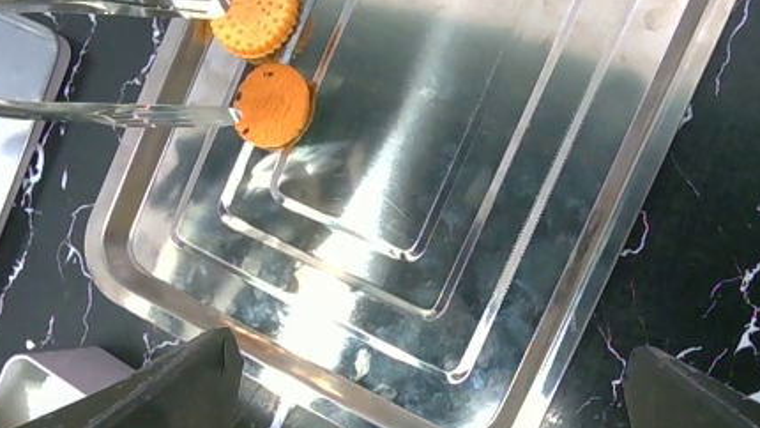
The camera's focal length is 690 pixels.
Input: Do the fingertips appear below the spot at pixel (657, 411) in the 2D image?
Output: No
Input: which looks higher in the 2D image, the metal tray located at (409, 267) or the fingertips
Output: The metal tray located at (409, 267)
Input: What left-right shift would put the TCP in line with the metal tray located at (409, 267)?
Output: Left by 0.9 centimeters
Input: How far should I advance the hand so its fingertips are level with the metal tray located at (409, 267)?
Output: 13.8 centimeters
